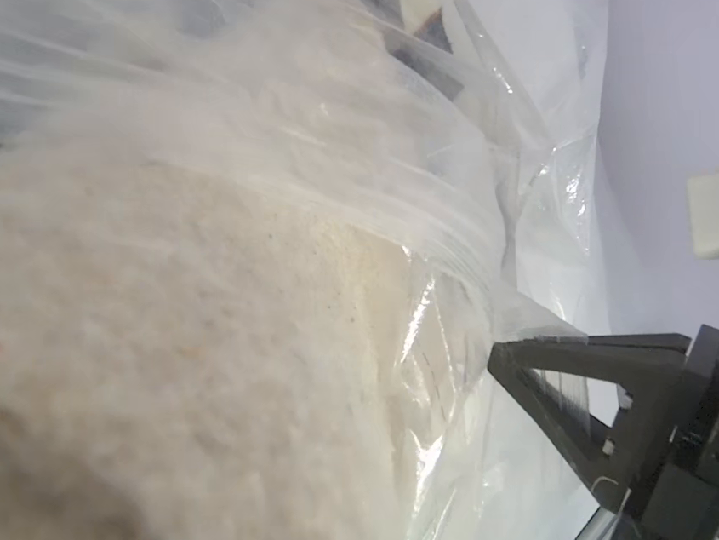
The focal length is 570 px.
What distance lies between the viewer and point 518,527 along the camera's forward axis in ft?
1.608

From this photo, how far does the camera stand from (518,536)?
491 millimetres

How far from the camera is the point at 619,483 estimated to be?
0.258m

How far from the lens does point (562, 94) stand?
553 millimetres

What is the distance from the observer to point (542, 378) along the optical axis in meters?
0.288

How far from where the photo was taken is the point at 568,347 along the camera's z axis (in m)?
0.283

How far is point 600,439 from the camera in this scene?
0.892 ft
